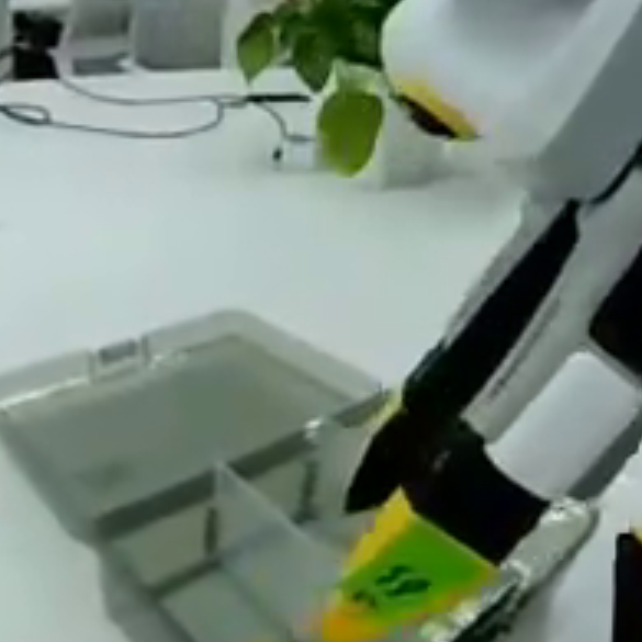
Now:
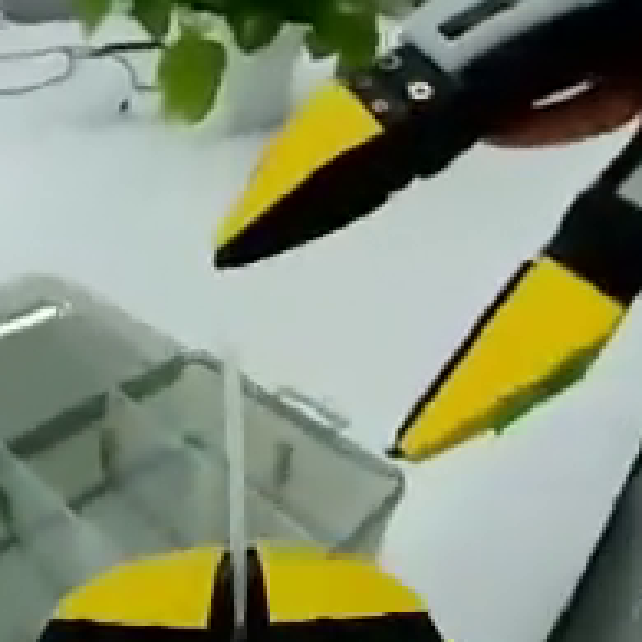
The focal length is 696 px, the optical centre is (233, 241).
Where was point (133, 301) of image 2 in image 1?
[312, 339]
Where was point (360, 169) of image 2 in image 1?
moved
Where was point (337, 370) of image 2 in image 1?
hidden
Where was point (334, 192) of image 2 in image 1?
moved
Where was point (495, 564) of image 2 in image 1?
out of view
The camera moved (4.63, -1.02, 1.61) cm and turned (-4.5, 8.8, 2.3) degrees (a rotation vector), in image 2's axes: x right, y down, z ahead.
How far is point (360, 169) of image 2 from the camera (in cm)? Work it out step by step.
Same point in image 1: it moved, so can't triangulate
Depth by eye: about 15.5 cm
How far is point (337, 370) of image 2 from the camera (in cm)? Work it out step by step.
Same point in image 1: hidden, so can't triangulate
Depth by eye: about 38.7 cm
